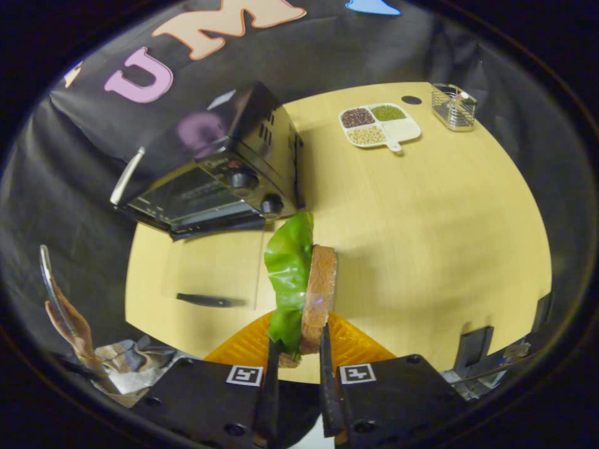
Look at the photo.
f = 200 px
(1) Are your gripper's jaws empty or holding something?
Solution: Holding something
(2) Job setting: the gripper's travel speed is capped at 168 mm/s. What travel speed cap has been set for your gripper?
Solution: The travel speed cap is 168 mm/s.
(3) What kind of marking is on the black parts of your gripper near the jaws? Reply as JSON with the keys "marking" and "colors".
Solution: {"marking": "square fiducial-style tags", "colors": ["black", "white"]}
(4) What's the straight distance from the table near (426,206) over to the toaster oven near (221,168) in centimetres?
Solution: 31.1
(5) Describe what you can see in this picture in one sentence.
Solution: A gripper holds a piece of bread with green lettuce above a light wooden table that also has a black toaster oven, a divided white dish of beans or grains and a small wire basket, with dark fabric and colorful letters behind.
